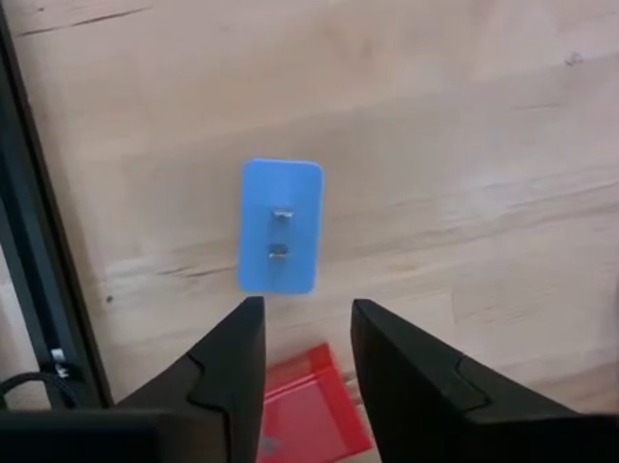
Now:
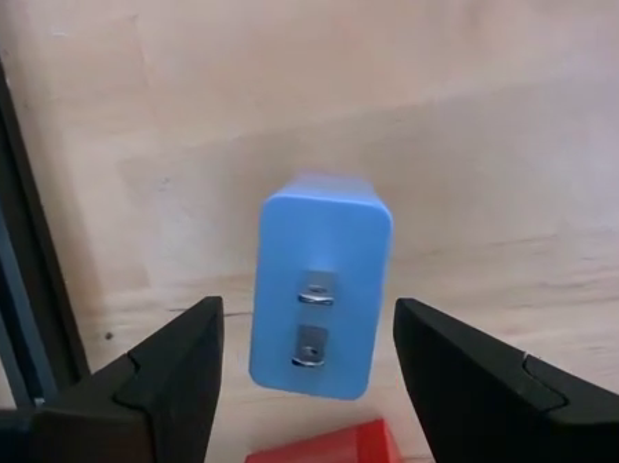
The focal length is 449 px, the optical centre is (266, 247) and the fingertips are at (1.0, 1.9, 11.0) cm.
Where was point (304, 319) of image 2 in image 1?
[272, 239]
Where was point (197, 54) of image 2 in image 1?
[178, 80]
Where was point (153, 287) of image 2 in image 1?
[146, 255]
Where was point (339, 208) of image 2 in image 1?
[291, 166]
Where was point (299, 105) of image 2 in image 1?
[251, 114]
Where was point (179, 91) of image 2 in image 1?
[165, 106]
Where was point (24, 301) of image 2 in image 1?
[48, 274]
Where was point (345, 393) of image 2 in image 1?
[300, 287]
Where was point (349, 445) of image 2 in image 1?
[306, 360]
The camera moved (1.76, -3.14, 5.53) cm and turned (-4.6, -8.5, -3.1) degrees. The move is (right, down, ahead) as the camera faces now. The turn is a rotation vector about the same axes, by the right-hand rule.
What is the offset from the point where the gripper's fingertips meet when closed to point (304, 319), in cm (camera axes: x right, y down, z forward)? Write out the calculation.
Same point in image 1: (272, 239)
Lens distortion: small
With the camera's turn undone = (272, 239) rotated by (4.6, 8.5, 3.1) degrees = (341, 205)
Disparity in y = 205 − 319 = -114 px
Pixels from centre = 205 − 247 = -42 px
Depth = (focal length × move down − pixels from centre × move ahead) ÷ disparity = (449 × (-3.14) − (-42) × 5.53) ÷ (-114) = (-1409.86 − (-232.26)) ÷ (-114) = -1177.6 ÷ (-114) = 10.3 cm
Right of the camera = (x − centre x) × depth ÷ focal length = (304 − 266) × 10.3 ÷ 449 = 0.9 cm
Down from the camera = (y − centre y) × depth ÷ focal length = (319 − 247) × 10.3 ÷ 449 = 1.7 cm
Offset = (right, down, depth) − fingertips = (0.9, 1.7, 10.3) − (1.0, 1.9, 11.0) = (-0.1, -0.2, -0.7) cm
Between the fingers? yes
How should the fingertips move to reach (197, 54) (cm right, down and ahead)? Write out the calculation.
Same point in image 1: (178, 80)
Lens distortion: small
With the camera's turn undone = (178, 80) rotated by (4.6, 8.5, 3.1) degrees = (254, 38)
Disparity in x = 254 − 197 = 57 px
Pixels from centre = 254 − 266 = -12 px
Depth = (focal length × move right − pixels from centre × move ahead) ÷ disparity = (449 × 1.76 − (-12) × 5.53) ÷ 57 = (790.24 − (-66.36)) ÷ 57 = 856.6 ÷ 57 = 15.0 cm
Right of the camera = (x − centre x) × depth ÷ focal length = (197 − 266) × 15.0 ÷ 449 = -2.3 cm
Down from the camera = (y − centre y) × depth ÷ focal length = (54 − 247) × 15.0 ÷ 449 = -6.4 cm
Offset = (right, down, depth) − fingertips = (-2.3, -6.4, 15.0) − (1.0, 1.9, 11.0) = (-3.3, -8.3, 4.0) cm
Between the fingers? no
